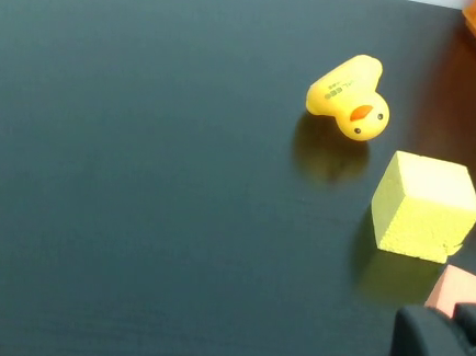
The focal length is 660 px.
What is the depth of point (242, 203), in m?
0.337
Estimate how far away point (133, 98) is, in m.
0.394
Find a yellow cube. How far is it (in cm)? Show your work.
Pixel: (425, 199)
Edge pixels: (414, 257), (436, 160)
Size in pixels = √((436 − 414)² + (257 − 160)²) = 99 px
Real size ≈ 4.9 cm
Distance = focal length × real size ÷ size in pixels = 660 × 4.9 ÷ 99 = 32.7 cm
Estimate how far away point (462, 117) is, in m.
0.448
